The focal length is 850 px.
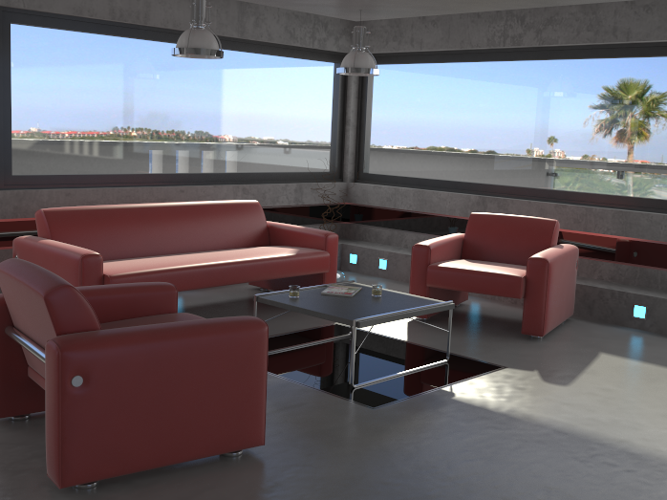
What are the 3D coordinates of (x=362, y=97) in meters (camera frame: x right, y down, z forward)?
(0.34, -1.78, 9.95)

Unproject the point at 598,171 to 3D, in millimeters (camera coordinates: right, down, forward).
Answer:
(2509, -741, 8063)

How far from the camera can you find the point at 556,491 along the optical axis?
3869 mm

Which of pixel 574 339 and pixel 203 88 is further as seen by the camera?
pixel 203 88

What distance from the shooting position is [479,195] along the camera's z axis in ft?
29.0

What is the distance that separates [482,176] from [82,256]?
15.2 ft

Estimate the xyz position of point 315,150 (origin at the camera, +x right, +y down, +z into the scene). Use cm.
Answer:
(-21, -115, 979)

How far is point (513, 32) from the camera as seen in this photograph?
8.36m

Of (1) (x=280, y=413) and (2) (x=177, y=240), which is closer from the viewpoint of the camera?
(1) (x=280, y=413)

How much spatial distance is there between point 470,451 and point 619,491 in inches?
29.2

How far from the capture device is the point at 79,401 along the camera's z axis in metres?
3.54

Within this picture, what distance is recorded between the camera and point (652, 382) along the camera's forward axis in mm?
5692

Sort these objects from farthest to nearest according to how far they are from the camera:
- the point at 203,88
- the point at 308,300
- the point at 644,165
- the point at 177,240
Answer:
the point at 203,88 → the point at 644,165 → the point at 177,240 → the point at 308,300

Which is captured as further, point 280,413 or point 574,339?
point 574,339

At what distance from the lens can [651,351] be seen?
6.55m

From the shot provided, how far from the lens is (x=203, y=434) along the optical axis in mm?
3910

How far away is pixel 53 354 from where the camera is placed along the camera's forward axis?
3.49m

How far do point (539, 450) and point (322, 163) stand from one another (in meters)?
6.02

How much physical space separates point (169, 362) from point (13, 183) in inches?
160

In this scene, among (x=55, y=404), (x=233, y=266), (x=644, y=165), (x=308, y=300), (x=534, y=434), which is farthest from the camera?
(x=644, y=165)

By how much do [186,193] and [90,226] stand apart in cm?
177

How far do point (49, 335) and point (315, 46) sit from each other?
6296 millimetres

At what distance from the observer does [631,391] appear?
5472 mm
